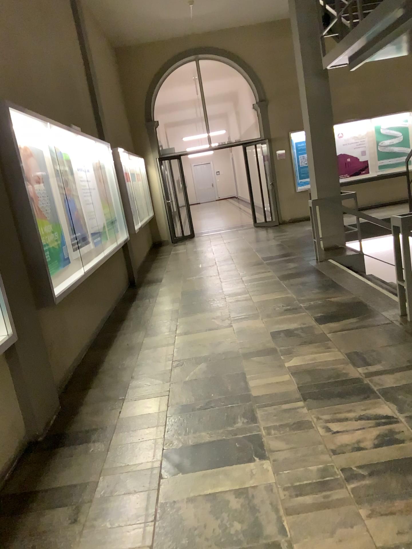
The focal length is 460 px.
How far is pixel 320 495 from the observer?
80.2 inches

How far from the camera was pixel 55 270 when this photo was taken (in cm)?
391

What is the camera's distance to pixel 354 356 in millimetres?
3369

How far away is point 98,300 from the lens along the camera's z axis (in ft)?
16.3

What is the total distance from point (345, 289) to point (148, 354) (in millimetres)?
2263

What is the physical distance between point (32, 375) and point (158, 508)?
1356 millimetres

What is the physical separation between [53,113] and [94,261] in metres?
1.68

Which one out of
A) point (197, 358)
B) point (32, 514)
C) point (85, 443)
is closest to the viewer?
point (32, 514)

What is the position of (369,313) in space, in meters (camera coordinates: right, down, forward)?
(1.51, 0.41, 4.20)

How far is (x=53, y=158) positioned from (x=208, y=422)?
289cm

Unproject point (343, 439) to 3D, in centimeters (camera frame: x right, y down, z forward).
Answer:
(73, 90, 240)

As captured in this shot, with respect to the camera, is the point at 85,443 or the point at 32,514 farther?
the point at 85,443

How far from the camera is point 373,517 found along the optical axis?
6.15 feet

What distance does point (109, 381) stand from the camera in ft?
12.0

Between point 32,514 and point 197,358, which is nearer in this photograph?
point 32,514

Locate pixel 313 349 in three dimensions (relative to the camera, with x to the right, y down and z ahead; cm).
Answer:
(86, 64, 361)

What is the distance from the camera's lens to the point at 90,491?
2.34 meters

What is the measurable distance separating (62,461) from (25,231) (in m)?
1.54

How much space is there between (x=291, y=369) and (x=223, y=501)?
140 cm

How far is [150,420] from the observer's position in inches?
116

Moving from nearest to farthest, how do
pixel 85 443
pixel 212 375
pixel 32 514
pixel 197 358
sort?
1. pixel 32 514
2. pixel 85 443
3. pixel 212 375
4. pixel 197 358

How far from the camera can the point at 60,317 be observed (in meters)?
3.68
